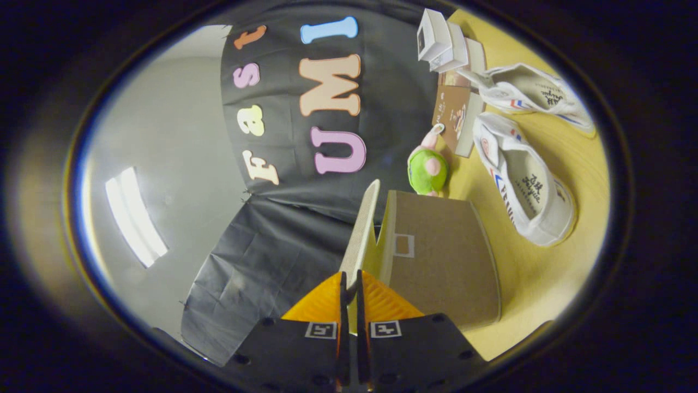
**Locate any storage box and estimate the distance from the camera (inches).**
<441, 262>, 7 inches

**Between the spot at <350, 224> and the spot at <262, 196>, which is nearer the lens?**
The spot at <350, 224>.

